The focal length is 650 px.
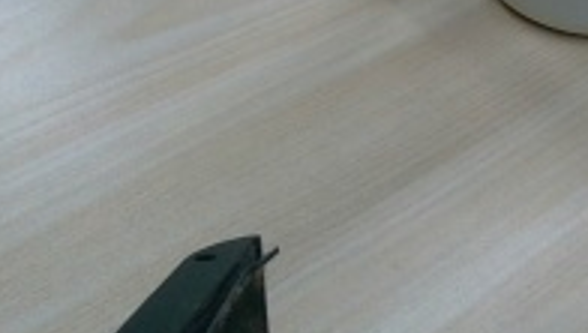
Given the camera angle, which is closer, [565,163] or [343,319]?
[343,319]

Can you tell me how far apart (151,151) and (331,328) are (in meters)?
0.071

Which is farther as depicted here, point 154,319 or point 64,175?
point 64,175

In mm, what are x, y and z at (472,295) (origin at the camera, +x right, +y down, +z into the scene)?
(42, 30, 146)

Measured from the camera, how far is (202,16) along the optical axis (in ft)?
0.715

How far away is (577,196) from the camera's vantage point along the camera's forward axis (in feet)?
0.528

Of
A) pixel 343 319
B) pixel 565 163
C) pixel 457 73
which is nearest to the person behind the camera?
pixel 343 319

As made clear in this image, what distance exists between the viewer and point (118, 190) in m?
0.176

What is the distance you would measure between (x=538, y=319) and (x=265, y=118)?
0.302ft

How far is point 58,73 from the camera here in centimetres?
20.6

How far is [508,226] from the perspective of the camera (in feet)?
0.516

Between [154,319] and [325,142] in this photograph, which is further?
[325,142]

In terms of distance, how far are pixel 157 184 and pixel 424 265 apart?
0.235 ft

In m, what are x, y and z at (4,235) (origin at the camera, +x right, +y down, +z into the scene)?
(-0.068, 0.017, 0.170)

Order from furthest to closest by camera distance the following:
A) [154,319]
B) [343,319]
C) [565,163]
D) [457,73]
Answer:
1. [457,73]
2. [565,163]
3. [343,319]
4. [154,319]

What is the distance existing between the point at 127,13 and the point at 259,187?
0.272 feet

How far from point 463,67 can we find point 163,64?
88mm

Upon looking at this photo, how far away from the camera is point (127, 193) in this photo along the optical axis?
17.5 centimetres

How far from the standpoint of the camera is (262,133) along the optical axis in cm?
18.5

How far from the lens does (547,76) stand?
19.0 centimetres

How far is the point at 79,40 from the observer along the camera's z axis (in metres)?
0.215

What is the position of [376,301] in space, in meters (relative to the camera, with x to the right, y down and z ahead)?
(0.019, 0.031, 0.148)
